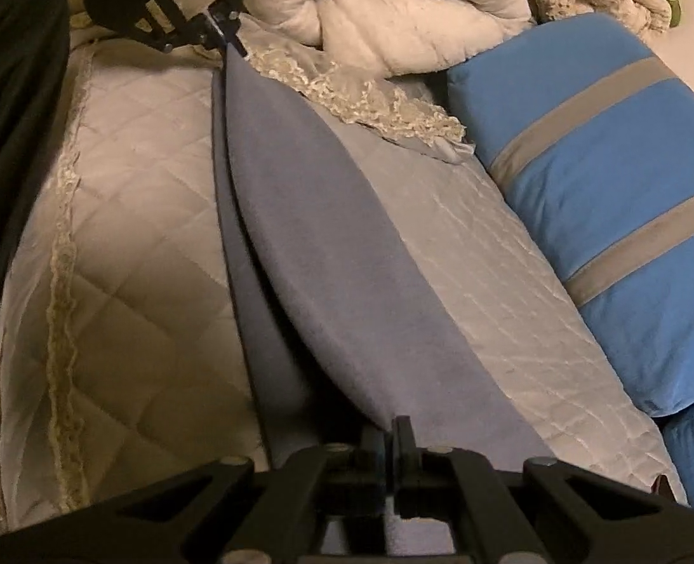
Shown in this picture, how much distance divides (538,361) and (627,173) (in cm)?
32.0

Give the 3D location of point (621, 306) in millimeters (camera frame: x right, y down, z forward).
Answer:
(330, 26, 502)

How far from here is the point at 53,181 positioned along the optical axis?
0.213 m

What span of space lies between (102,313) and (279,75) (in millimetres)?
351

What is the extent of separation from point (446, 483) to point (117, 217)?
0.648 ft

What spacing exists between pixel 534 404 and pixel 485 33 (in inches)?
22.11

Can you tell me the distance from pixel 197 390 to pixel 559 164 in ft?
1.848

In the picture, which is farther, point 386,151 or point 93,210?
point 386,151

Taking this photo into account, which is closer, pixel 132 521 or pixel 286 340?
pixel 132 521

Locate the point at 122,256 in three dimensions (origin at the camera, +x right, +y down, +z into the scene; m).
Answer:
(-0.103, -0.013, 0.201)

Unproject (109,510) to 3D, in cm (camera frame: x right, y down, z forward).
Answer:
(-3.9, 3.6, 6.3)

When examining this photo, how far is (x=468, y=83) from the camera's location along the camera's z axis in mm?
665

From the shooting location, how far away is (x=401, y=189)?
45.3 centimetres

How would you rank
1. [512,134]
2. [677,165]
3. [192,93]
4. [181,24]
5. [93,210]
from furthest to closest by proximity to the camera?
1. [512,134]
2. [677,165]
3. [192,93]
4. [181,24]
5. [93,210]

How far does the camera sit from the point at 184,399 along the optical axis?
17.3 centimetres

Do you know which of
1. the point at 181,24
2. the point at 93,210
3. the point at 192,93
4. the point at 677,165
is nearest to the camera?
the point at 93,210

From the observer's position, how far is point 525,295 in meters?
0.476

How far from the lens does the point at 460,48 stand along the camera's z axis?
0.628 meters

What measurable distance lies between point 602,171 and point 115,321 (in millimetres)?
582

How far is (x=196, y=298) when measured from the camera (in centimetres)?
20.8

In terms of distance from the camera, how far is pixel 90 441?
14.3 centimetres

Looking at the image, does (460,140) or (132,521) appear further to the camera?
(460,140)

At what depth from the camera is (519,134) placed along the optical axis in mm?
616
